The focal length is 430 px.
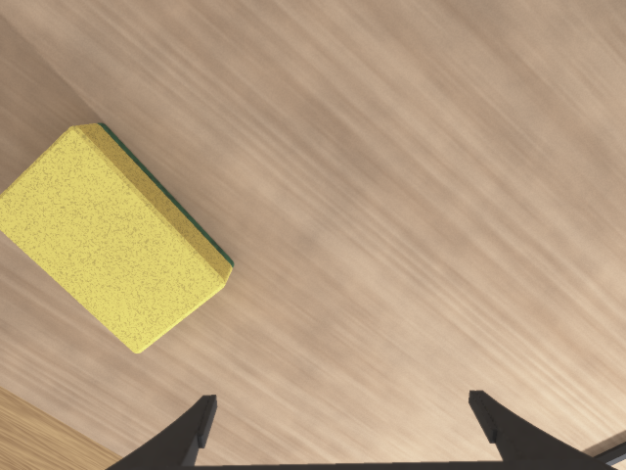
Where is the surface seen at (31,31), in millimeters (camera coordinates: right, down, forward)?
(-151, -109, 229)

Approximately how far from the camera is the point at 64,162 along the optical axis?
8.57 inches

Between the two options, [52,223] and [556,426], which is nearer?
[52,223]

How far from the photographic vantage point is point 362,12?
0.226m

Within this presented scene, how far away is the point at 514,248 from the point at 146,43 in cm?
24.7

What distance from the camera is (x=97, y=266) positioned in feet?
0.772

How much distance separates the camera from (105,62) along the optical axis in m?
0.233

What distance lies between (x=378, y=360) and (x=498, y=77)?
0.626 ft

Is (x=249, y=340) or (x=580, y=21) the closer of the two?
(x=580, y=21)

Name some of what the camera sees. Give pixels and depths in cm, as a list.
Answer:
- sponge (112, 236): 23.0 cm
- pencil (613, 454): 30.9 cm

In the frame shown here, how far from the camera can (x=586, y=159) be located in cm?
25.0

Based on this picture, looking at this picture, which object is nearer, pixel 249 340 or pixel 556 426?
pixel 249 340

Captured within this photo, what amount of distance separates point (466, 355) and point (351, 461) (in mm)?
118

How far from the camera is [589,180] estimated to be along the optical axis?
25.4 cm

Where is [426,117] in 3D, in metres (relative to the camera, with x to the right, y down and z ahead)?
(0.065, -0.067, 0.243)

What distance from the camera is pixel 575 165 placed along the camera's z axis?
251 millimetres

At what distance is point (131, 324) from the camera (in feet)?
0.808

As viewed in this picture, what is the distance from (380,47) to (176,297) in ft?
0.585
